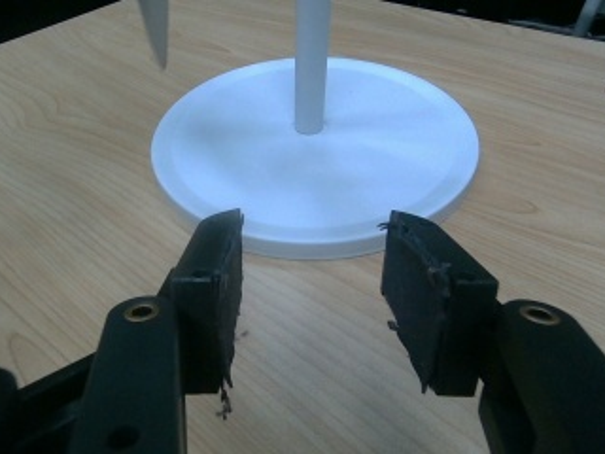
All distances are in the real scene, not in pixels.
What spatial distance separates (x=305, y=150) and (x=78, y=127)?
0.181 metres

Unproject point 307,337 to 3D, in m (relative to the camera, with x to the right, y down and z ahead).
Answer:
(0.002, 0.048, 0.179)

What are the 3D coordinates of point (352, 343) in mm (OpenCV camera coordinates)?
(21, 50, 177)

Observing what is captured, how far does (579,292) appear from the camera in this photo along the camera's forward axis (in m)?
0.195

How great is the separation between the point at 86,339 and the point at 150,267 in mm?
45

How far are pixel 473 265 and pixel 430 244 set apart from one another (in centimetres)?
1.0

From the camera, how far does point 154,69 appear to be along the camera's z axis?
36.8cm

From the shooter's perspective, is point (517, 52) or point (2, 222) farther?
point (517, 52)

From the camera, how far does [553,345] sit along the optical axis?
0.212 feet

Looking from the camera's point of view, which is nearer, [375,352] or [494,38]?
[375,352]

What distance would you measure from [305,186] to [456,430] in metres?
0.138

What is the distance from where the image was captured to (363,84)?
31.6cm

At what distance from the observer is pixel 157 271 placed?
0.671 feet

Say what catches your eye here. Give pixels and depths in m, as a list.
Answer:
- white stand (318, 154): 0.256 m

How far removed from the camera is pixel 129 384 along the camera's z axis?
0.177ft

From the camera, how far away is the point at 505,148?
27.3 centimetres

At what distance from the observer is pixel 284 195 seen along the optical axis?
230 millimetres

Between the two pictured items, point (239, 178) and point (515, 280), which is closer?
point (515, 280)
